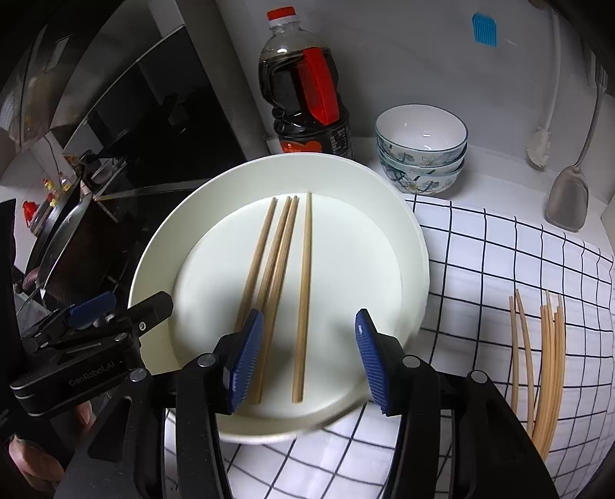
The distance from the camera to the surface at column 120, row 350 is 78 millimetres.
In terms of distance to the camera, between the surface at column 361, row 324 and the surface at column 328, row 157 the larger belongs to the surface at column 328, row 157.
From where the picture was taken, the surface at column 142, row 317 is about 114 millimetres away.
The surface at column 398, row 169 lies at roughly 245 millimetres from the camera.
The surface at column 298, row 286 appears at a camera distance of 230 millimetres.
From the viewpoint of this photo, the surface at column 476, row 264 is 218 millimetres away.
